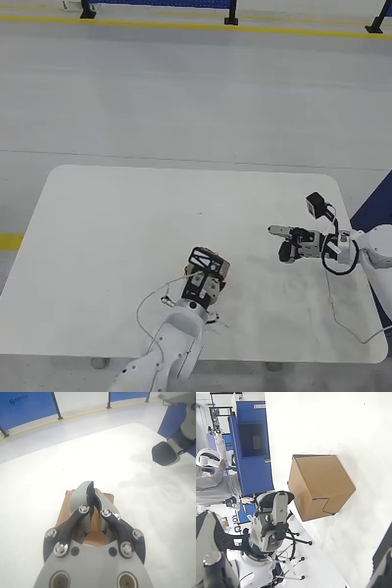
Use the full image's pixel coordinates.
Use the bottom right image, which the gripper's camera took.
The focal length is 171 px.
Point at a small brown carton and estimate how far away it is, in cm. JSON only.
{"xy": [320, 486], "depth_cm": 26.7}
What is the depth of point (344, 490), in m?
0.273
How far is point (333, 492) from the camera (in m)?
0.268
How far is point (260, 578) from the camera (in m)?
0.391
